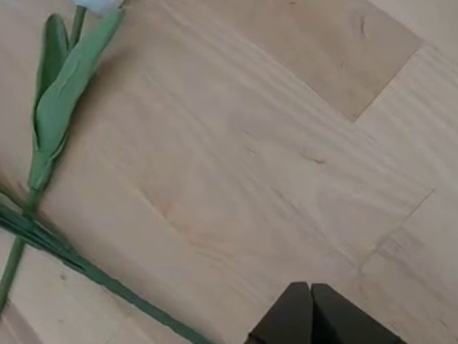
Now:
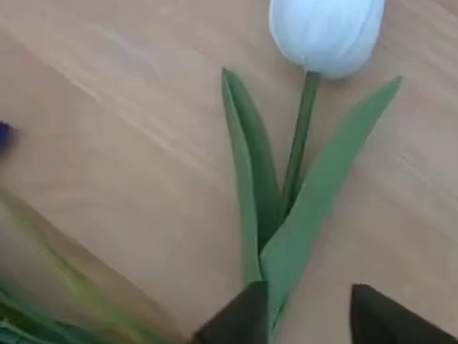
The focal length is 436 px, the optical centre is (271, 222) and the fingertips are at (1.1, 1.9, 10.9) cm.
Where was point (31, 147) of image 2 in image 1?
out of view
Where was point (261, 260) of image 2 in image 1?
[36, 112]
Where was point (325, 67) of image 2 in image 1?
[82, 1]
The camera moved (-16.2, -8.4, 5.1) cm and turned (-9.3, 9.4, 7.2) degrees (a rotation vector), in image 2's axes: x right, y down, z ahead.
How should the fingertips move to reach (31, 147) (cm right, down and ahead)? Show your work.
Match in image 1: out of view, so can't triangulate
Estimated depth ≈ 16.1 cm
Right of the camera = (x - centre x) · depth / focal length = (31 - 271) · 16.1 / 436 = -8.9 cm
Down from the camera = (y - centre y) · depth / focal length = (147 - 222) · 16.1 / 436 = -2.8 cm
Offset = (right, down, depth) - fingertips = (-8.9, -2.8, 16.1) - (1.1, 1.9, 10.9) = (-10.0, -4.7, 5.2) cm
Between the fingers? no
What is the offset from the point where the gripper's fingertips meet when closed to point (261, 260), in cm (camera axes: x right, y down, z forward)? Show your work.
Match in image 1: (36, 112)
Lens distortion: small
With the camera's turn undone = (36, 112) rotated by (9.3, -9.4, -7.2) degrees = (-103, 56)
Disparity in x = -103 - 261 = -364 px
Pixels from centre = -103 - 271 = -374 px
Depth = (focal length · move right - pixels from centre · move ahead) / disparity = (436 · (-16.2) - (-374) · 5.1) / (-364) = (-7063.2 - (-1907.4)) / (-364) = -5155.8 / (-364) = 14.2 cm
Right of the camera = (x - centre x) · depth / focal length = (261 - 271) · 14.2 / 436 = -0.3 cm
Down from the camera = (y - centre y) · depth / focal length = (260 - 222) · 14.2 / 436 = 1.2 cm
Offset = (right, down, depth) - fingertips = (-0.3, 1.2, 14.2) - (1.1, 1.9, 10.9) = (-1.4, -0.7, 3.3) cm
Between the fingers? no
